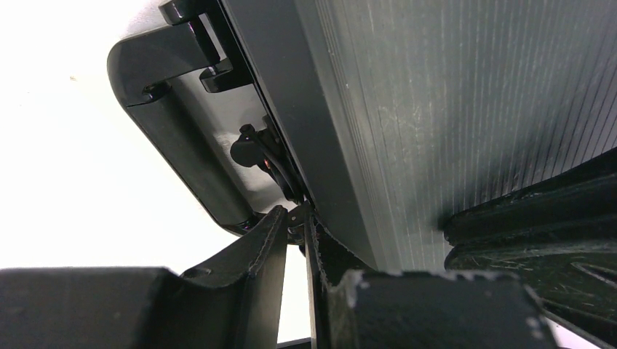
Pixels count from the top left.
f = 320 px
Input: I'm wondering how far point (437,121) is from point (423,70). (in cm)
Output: 2
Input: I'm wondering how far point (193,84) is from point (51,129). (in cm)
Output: 7
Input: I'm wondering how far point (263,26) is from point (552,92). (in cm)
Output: 9
